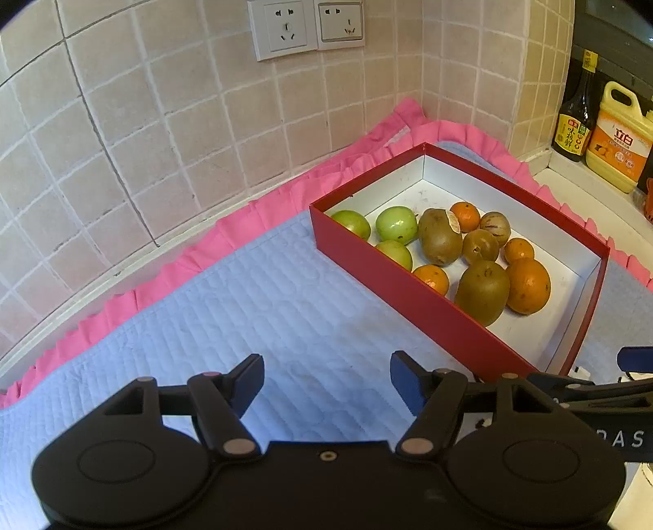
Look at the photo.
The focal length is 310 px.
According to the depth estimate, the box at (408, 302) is 28 cm from the camera.
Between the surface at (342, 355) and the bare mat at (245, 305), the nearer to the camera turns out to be the surface at (342, 355).
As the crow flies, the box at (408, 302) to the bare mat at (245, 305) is 17 cm.
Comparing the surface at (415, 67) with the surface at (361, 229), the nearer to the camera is the surface at (361, 229).
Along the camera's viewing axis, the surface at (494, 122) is 39 cm out.
